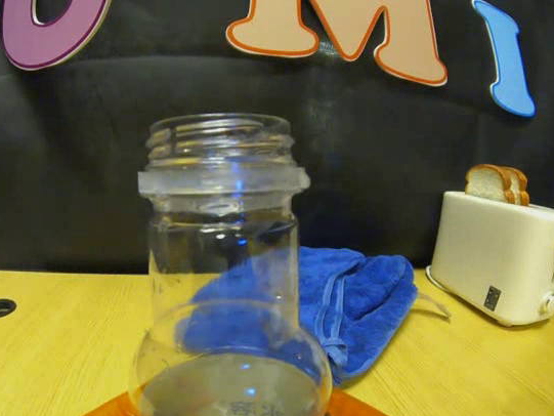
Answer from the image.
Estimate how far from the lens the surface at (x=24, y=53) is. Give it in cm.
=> 28.0 cm or so.
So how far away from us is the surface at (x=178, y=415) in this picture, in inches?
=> 2.7 in from the camera.
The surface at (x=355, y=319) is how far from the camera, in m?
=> 0.282 m.
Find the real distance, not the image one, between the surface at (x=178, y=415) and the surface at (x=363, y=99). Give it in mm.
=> That's roughly 434 mm.
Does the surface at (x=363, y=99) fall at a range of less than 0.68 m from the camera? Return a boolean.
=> true
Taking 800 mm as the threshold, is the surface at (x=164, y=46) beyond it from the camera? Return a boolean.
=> false
